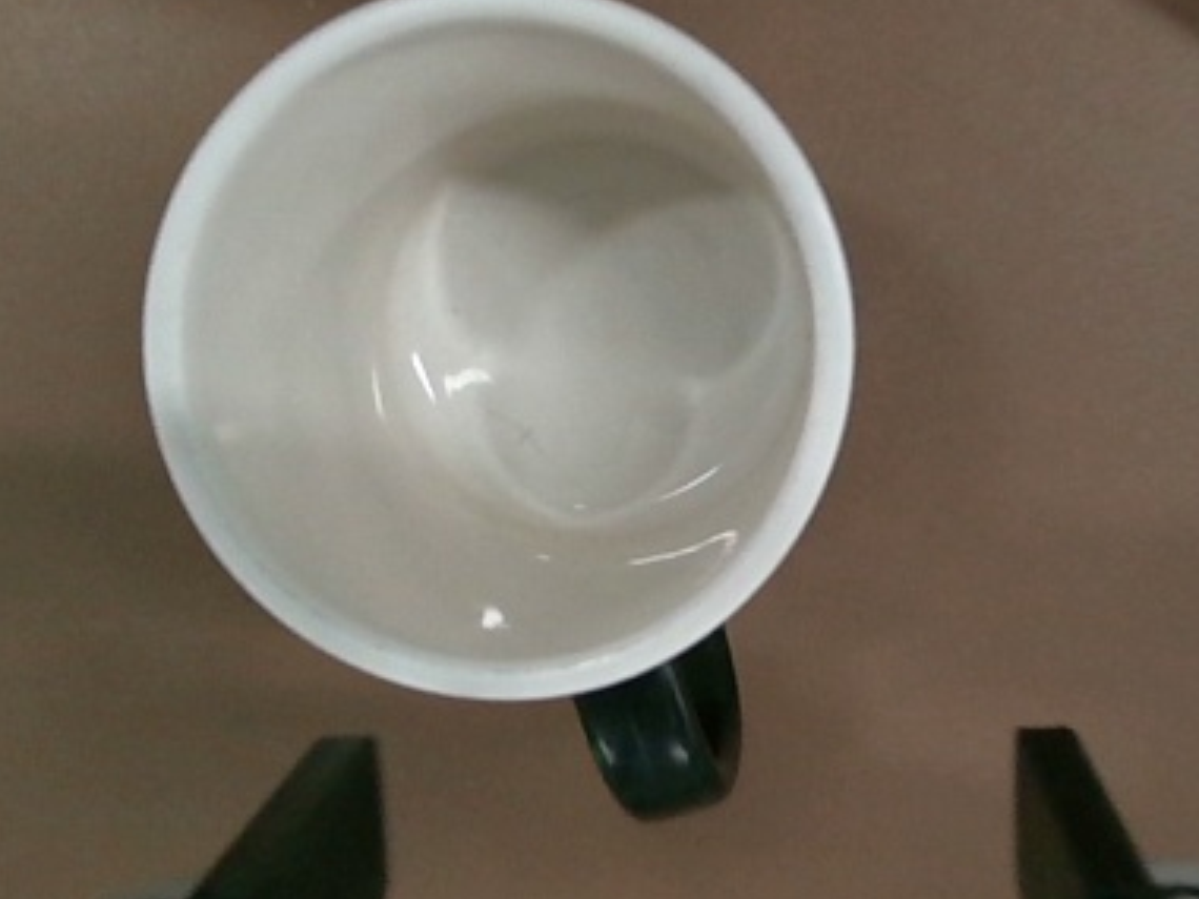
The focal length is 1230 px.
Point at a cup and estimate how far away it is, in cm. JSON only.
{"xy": [500, 298], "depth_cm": 22.4}
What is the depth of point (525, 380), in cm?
22.6
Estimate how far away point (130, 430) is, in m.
0.248
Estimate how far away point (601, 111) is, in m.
0.196
